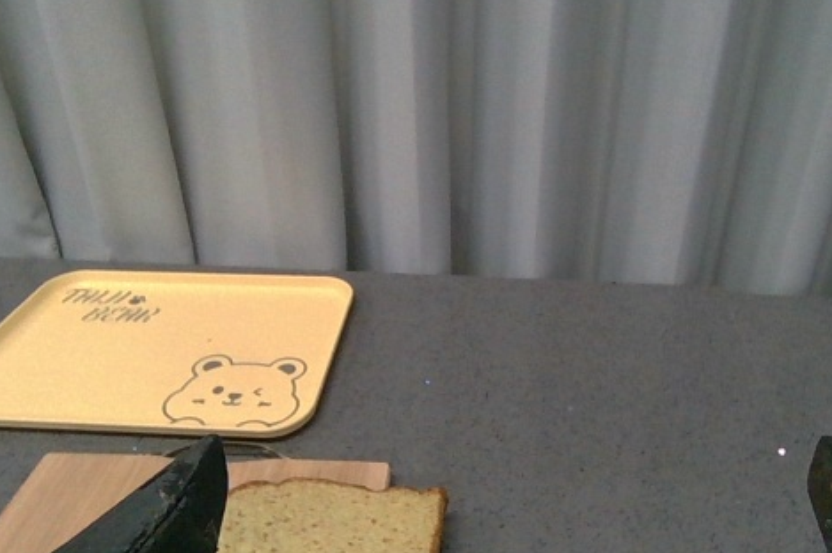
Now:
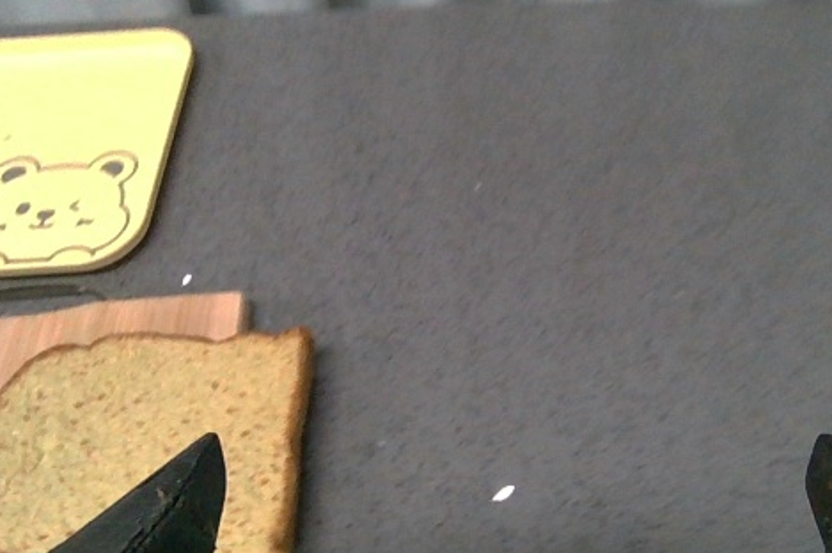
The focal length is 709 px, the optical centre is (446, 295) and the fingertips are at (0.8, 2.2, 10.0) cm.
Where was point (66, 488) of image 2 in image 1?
out of view
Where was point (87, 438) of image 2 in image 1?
[275, 548]
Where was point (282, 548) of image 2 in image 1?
out of view
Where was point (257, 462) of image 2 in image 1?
out of view
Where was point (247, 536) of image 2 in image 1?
out of view
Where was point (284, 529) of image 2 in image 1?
out of view
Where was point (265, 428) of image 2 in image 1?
out of view
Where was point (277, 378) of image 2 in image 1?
[422, 521]
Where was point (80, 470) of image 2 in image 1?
out of view
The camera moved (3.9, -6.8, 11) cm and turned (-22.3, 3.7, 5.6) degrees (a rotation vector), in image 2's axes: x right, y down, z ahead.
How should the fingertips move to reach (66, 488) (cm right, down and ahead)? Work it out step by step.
In image 1: out of view, so can't triangulate
Depth ≈ 29.4 cm
Right of the camera ≈ -15.9 cm
Down from the camera ≈ 8.1 cm
From the fingertips = (right, down, depth) − fingertips = (-15.9, 8.1, 29.4) − (0.8, 2.2, 10.0) = (-16.7, 5.9, 19.4) cm
Is that point where the fingertips would close? no
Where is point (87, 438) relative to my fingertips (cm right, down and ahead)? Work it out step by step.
In image 1: (275, 548)
Lens distortion: small
Corrected for the turn = (275, 548) rotated by (22.3, -3.7, -5.6) degrees = (249, 281)
Disparity in x = 249 − 87 = 162 px
Pixels from centre = 249 − 446 = -197 px
Depth = (focal length × move right − pixels from centre × move ahead) ÷ disparity = (709 × 3.9 − (-197) × 11) ÷ 162 = (2765.1 − (-2167)) ÷ 162 = 4932.1 ÷ 162 = 30.4 cm
Right of the camera ≈ -15.5 cm
Down from the camera ≈ 6.2 cm
From the fingertips = (right, down, depth) − fingertips = (-15.5, 6.2, 30.4) − (0.8, 2.2, 10.0) = (-16.3, 4.0, 20.4) cm
Is that point where the fingertips would close? no
